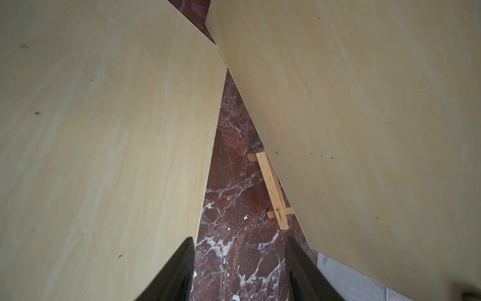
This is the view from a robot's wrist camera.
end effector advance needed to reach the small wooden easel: 23 cm
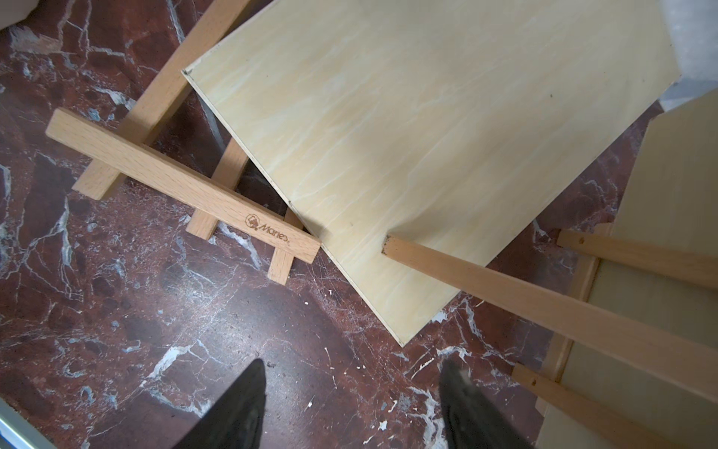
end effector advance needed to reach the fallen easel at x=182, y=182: 11 cm
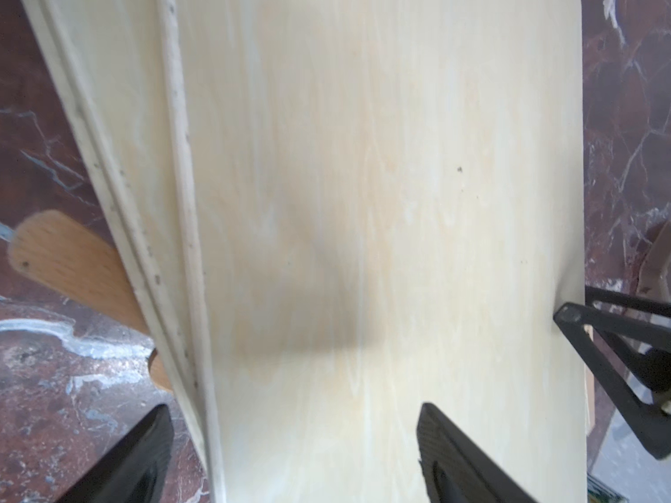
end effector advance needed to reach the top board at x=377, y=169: 6 cm
